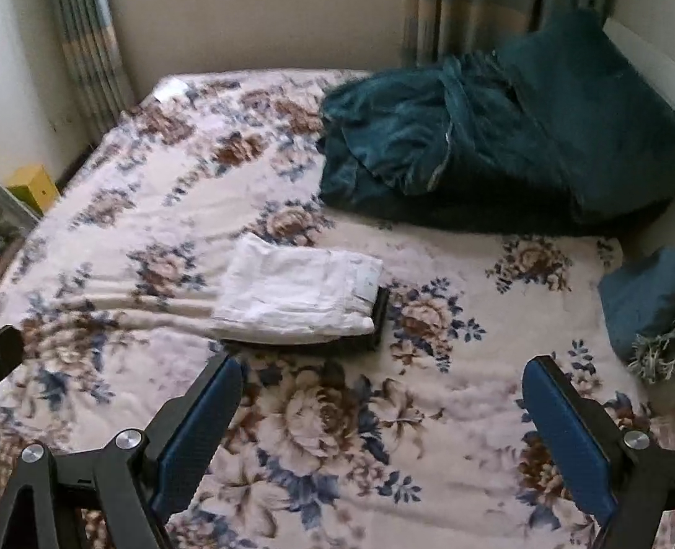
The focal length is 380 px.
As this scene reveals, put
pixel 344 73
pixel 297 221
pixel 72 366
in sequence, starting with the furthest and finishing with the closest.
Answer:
pixel 344 73 > pixel 297 221 > pixel 72 366

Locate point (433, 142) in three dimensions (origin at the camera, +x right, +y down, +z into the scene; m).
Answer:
(0.217, -0.302, 0.831)

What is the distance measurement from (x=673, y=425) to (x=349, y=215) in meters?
0.897

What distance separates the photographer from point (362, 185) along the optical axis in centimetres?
90.4

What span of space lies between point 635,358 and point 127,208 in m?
1.296

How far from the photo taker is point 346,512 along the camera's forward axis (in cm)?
51.8

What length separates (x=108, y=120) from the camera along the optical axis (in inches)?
73.48

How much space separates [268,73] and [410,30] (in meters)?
0.612

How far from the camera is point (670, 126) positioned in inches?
23.97

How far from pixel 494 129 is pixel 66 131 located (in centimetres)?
229.0

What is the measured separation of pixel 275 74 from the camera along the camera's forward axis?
140.5cm

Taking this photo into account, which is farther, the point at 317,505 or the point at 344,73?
the point at 344,73

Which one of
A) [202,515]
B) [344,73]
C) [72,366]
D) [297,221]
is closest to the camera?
[202,515]

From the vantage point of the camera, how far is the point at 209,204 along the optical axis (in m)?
0.941

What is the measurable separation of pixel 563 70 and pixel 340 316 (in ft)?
2.843

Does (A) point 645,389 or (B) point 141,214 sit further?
(B) point 141,214

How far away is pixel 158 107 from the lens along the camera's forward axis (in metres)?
1.317

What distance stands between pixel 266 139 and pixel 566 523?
3.971 ft

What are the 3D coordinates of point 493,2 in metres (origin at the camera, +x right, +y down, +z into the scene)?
(0.588, -1.075, 1.147)

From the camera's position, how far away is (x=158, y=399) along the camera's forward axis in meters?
0.633

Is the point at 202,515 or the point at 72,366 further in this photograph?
the point at 72,366

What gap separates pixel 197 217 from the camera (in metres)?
0.915

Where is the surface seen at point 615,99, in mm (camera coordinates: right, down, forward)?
(669, -426, 688)
